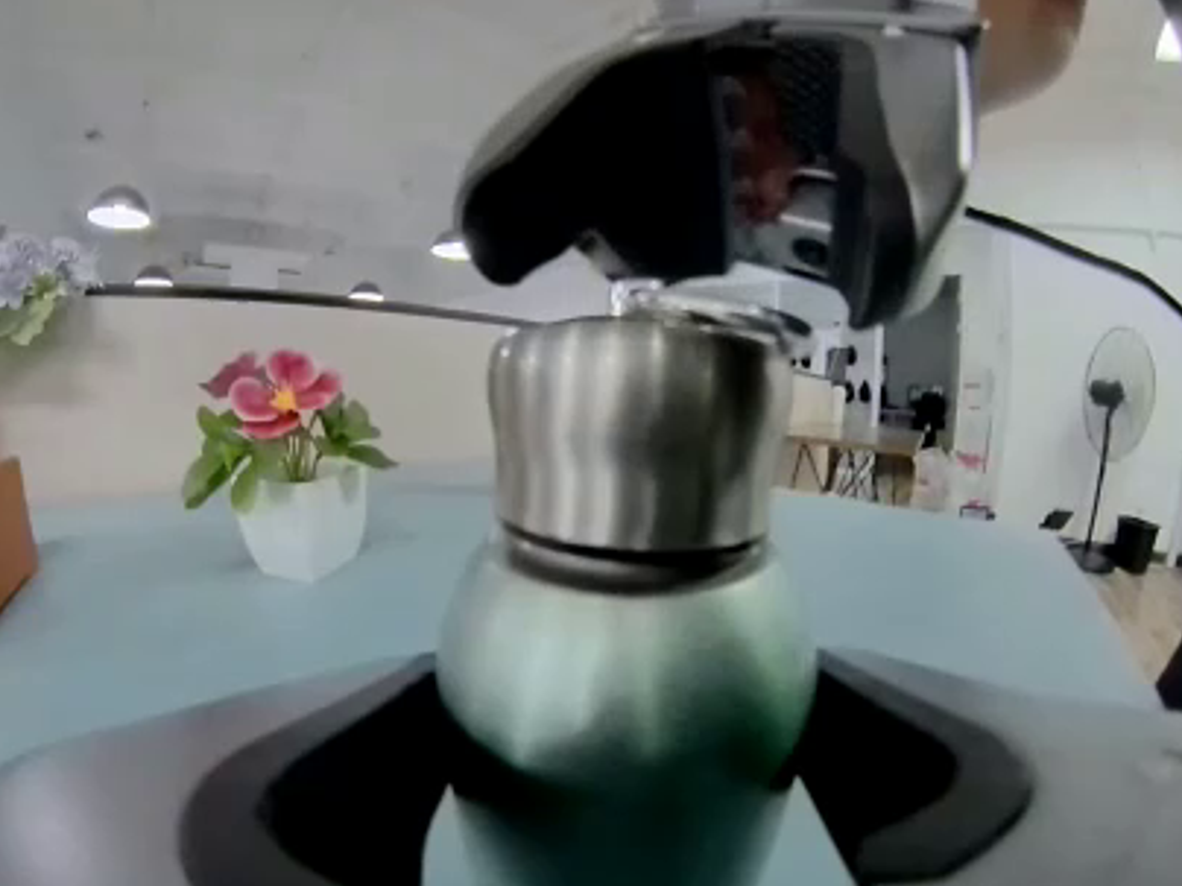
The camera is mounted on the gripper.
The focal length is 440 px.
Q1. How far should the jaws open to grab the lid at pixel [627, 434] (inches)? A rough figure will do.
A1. 2 inches

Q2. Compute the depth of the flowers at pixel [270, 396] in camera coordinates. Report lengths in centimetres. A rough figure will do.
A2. 23 centimetres

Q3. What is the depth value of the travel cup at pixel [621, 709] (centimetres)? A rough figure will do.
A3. 7 centimetres

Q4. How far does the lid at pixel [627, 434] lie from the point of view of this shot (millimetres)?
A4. 71 millimetres

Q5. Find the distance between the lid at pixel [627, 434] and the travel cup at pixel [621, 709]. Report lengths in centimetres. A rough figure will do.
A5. 5 centimetres

